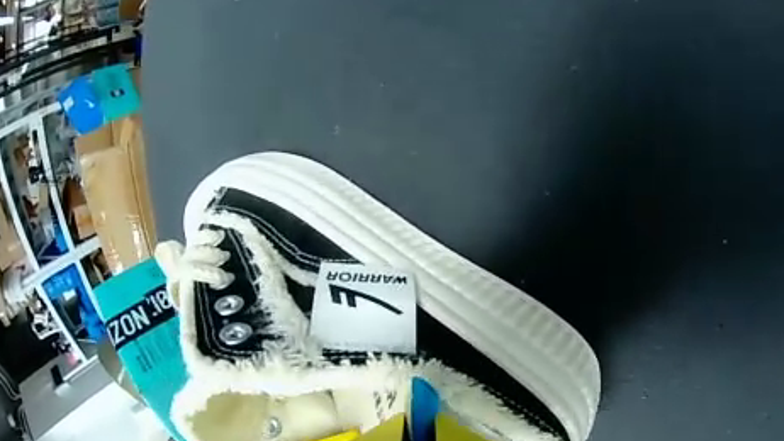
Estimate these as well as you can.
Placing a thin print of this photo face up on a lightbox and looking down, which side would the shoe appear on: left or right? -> Left.
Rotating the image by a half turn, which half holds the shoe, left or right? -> Right.
